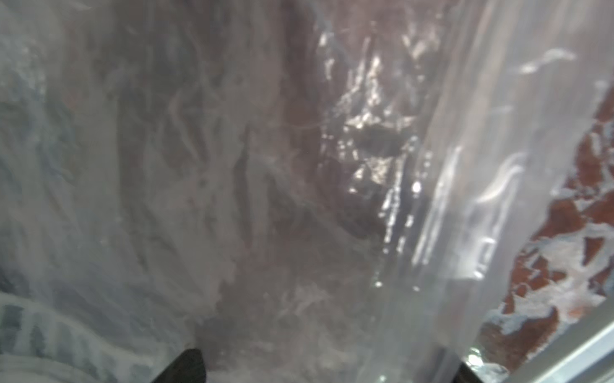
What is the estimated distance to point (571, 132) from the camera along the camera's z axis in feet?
0.25

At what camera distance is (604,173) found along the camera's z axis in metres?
0.08

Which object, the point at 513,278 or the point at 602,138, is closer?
the point at 602,138

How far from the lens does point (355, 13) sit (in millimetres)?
75

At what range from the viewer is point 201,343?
0.392 feet

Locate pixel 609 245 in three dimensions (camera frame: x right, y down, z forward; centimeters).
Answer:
(9.7, 1.6, 8.7)

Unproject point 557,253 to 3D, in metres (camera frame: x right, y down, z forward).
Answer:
(0.084, 0.019, 0.091)

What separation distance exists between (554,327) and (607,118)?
0.238 ft

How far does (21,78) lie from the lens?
95mm

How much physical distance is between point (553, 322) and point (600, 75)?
0.266 feet

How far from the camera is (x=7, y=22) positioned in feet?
0.30

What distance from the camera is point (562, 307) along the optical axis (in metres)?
0.10

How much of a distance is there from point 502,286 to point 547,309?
0.02 metres

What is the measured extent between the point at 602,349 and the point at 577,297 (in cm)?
2.6

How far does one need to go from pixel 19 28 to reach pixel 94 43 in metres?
0.02

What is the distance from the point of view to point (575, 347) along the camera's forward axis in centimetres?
10.2

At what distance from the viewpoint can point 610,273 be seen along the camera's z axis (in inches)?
3.53

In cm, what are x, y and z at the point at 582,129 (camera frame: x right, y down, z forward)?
(7.7, -1.6, 7.6)

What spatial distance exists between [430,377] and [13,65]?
0.534 feet
